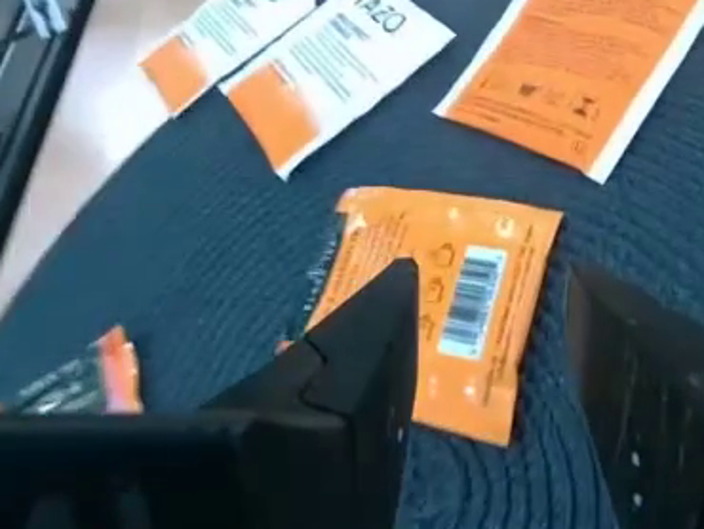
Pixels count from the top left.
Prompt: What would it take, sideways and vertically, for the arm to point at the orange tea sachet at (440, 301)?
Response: 1.1 centimetres left, 3.3 centimetres down

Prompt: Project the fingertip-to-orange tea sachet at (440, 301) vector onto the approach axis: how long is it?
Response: 5.4 centimetres

